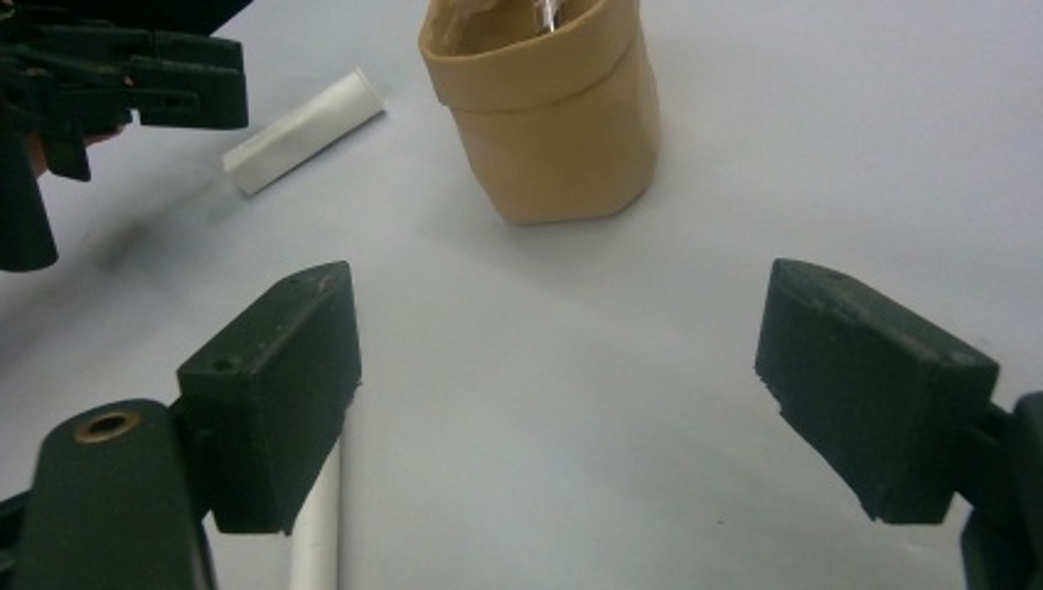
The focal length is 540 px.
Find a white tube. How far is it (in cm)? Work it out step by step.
Pixel: (274, 153)
Opposite edges: (231, 179), (369, 89)
Size in the image = √((369 − 231)² + (179 − 89)²) = 165 px
Real size ≈ 8.6 cm
Depth = focal length × real size / size in the image = 540 × 8.6 / 165 = 28.1 cm
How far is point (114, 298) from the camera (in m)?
0.27
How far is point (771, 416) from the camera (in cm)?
14.4
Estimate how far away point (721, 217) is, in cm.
18.6
